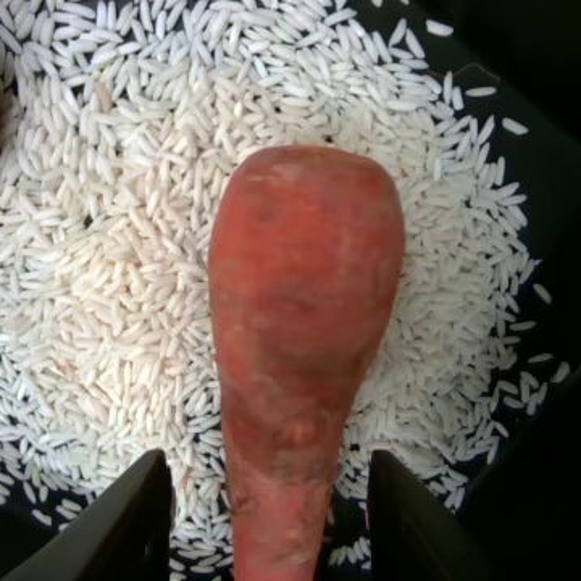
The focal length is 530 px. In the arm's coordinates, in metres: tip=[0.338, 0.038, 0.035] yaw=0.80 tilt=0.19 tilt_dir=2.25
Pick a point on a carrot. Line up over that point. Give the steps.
Carrot: pixel (307, 252)
Where the gripper would land: (267, 434)
Gap right in the picture ≈ 0.006 m
Gap up in the picture ≈ 0.040 m
Picture right, in the arm's axes = (cos(yaw), sin(yaw)) = (cos(0.80), sin(0.80)) = (0.697, 0.717)
Picture up, in the arm's axes = (-sin(yaw), cos(yaw)) = (-0.717, 0.697)
Move = gap right × picture right + gap up × picture up = 0.006 × (0.697, 0.717) + 0.040 × (-0.717, 0.697) = (-0.024, 0.032) m
New position = tip + move = (0.338, 0.038) + (-0.024, 0.032) = (0.314, 0.070) m
Length of the move = √((-0.024)² + 0.032²) = 0.040 m
Lined up before the move (within 0.02 m)? 0.040 ≥ 0.02, so no
